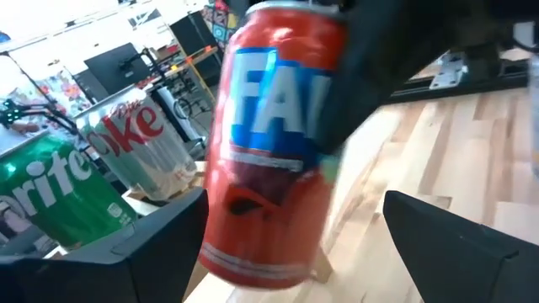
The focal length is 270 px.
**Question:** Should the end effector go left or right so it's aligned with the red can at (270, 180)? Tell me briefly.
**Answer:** Left, I think.

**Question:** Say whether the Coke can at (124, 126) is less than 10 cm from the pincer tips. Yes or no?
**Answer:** no

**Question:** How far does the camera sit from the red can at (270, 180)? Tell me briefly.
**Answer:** It's about 10.9 cm away.

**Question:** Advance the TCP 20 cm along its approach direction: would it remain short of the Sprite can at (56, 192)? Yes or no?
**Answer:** no

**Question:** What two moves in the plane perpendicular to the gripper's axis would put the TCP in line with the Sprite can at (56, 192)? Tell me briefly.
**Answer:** It's 18.7 cm left and 5.0 cm down.

